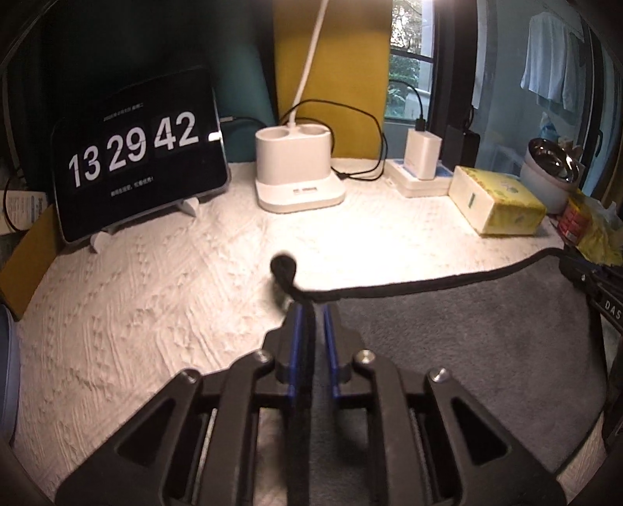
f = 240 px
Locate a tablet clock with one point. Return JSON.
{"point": [140, 155]}
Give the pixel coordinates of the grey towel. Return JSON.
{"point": [467, 350]}
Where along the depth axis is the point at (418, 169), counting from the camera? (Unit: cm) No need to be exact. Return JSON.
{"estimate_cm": 26}
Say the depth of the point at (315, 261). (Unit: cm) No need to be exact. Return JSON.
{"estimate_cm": 20}
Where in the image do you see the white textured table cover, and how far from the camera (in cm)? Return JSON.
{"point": [136, 311], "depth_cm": 15}
